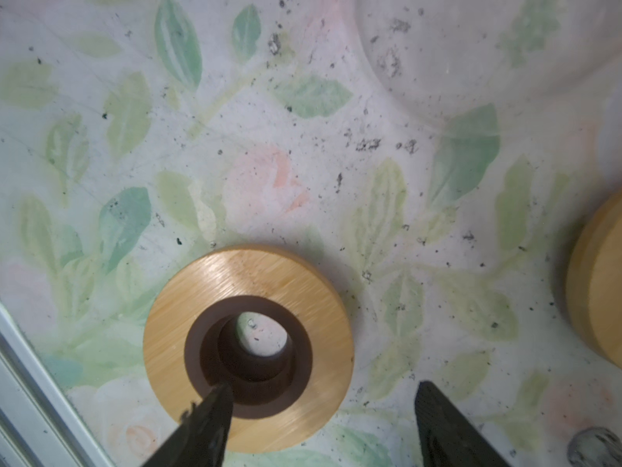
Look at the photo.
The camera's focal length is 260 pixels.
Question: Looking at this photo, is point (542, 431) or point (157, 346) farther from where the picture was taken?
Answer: point (542, 431)

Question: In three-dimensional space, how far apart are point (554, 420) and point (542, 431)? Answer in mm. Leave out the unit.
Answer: 10

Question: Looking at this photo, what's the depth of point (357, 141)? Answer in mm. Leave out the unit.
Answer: 133

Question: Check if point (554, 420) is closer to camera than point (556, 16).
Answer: nope

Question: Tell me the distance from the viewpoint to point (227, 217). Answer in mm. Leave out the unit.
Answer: 142

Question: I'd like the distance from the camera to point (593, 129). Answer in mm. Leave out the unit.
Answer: 127

